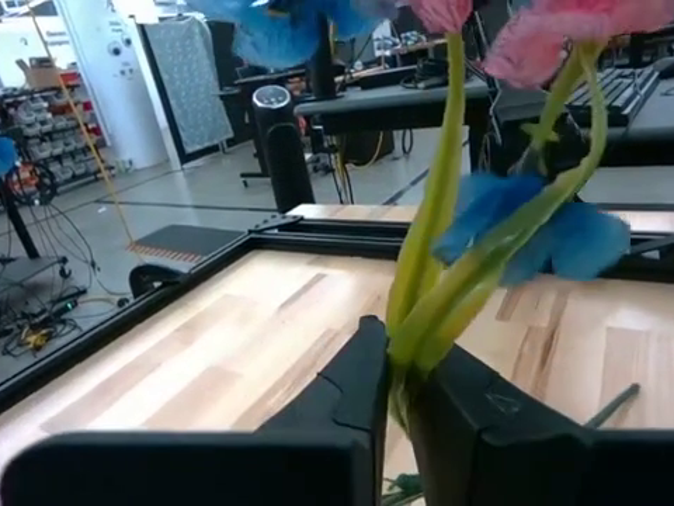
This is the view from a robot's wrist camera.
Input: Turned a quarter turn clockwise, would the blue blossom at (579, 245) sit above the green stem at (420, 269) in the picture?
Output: No.
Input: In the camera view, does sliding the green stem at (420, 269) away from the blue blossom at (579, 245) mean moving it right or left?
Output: Left.
